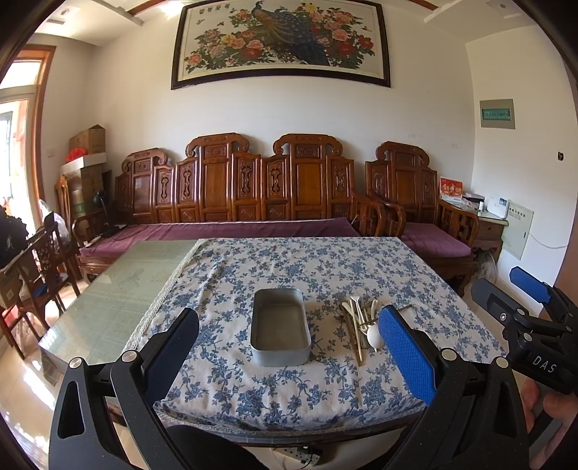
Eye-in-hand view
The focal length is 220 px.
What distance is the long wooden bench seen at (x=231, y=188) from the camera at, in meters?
1.580
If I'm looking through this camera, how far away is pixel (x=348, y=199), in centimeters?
160.3
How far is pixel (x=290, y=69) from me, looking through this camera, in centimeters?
130.0
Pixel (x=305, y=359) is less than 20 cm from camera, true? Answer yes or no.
No.
